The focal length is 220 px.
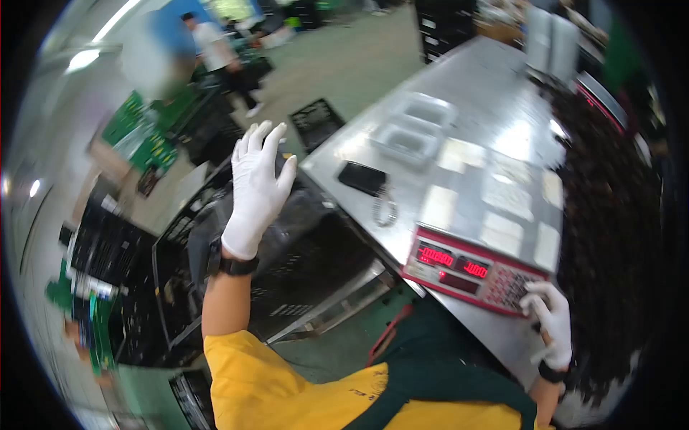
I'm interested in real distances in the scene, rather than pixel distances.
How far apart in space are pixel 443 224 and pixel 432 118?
0.364 meters

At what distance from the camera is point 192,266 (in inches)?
9.33

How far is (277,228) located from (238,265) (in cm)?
31.5

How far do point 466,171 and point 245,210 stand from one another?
0.391 m

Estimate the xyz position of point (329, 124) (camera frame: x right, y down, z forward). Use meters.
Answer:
(-0.105, -0.817, 1.968)

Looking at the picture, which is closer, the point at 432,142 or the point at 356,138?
the point at 432,142

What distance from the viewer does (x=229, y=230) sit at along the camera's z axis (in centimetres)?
27.4

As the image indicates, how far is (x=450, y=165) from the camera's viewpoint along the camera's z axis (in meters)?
0.391

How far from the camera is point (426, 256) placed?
1.259ft

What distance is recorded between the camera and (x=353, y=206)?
1.781 ft

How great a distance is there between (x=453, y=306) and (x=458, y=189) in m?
0.229

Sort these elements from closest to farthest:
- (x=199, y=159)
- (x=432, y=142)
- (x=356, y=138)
(x=432, y=142) < (x=356, y=138) < (x=199, y=159)

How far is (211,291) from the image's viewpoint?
26.2 centimetres

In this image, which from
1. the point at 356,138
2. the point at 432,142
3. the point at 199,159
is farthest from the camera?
the point at 199,159

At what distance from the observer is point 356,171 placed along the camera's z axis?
23.00 inches

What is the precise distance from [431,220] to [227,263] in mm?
330

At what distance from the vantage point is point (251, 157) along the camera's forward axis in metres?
0.280

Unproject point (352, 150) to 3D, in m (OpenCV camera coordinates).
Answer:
(0.034, -0.172, 0.615)

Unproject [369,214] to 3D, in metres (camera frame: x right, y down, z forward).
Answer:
(0.066, 0.008, 0.520)

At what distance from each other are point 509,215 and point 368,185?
34.6 centimetres

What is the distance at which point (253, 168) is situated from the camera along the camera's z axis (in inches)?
10.67
